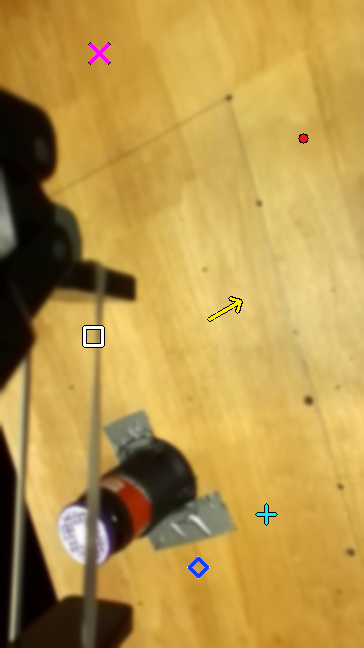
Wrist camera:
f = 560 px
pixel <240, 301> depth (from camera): 22.7in.
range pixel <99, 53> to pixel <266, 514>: 20.9in.
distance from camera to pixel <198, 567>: 25.8in.
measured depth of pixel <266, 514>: 23.7in.
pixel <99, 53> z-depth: 24.3in.
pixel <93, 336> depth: 26.8in.
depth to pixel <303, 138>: 20.5in.
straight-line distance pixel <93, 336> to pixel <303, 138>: 13.0in.
